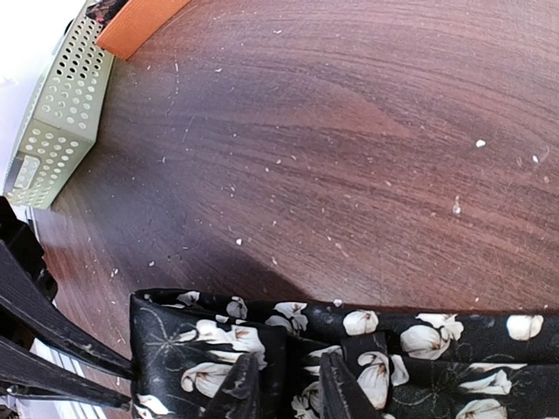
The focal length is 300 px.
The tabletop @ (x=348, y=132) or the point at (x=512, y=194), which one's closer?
The point at (x=512, y=194)
